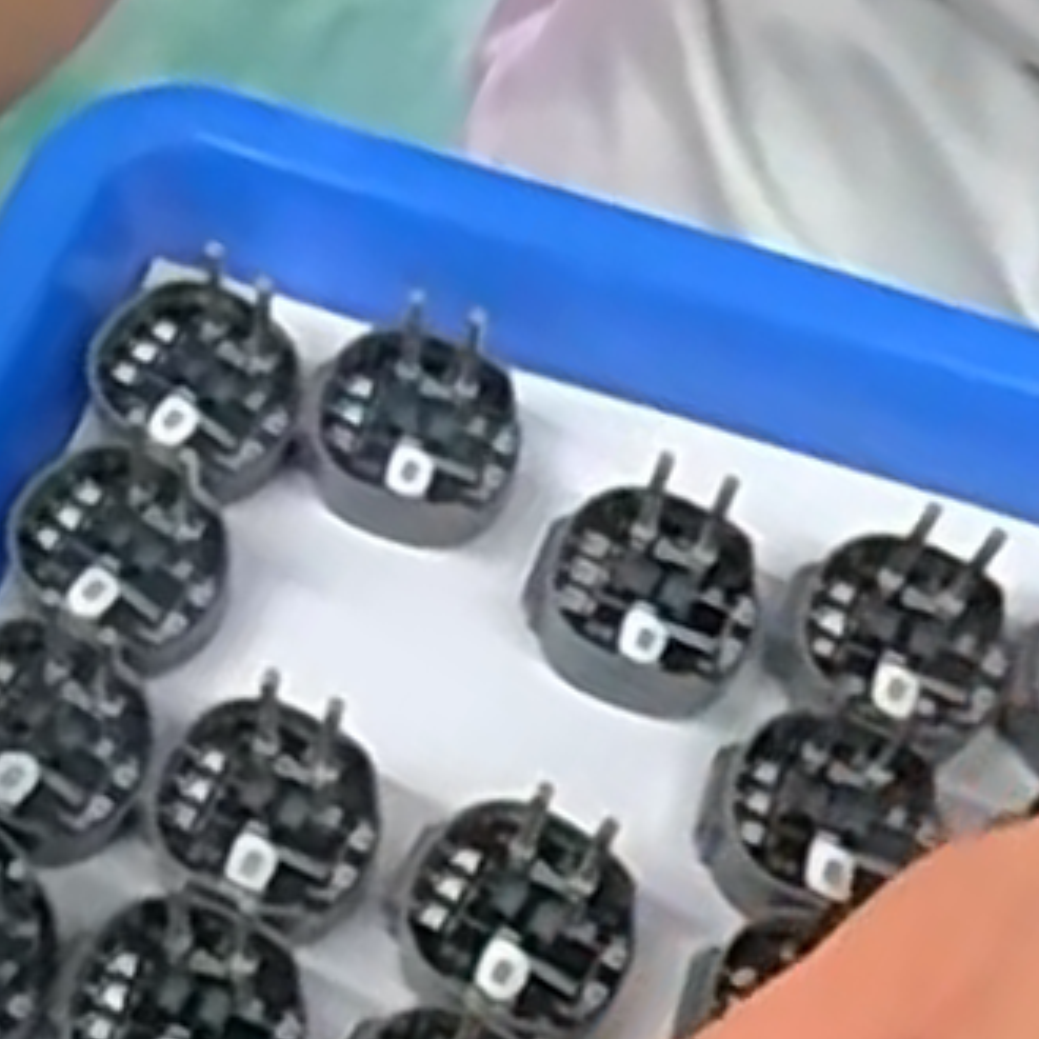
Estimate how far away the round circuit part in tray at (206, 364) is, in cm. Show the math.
Opposite edges: (107, 319), (295, 445)
True size ≈ 3.0 cm
Size in pixels = √((295 - 107)² + (445 - 319)²) = 226 px
Focal length ≈ 2200 px
Depth = focal length × true size / size in pixels = 2200 × 3.0 / 226 = 29.2 cm
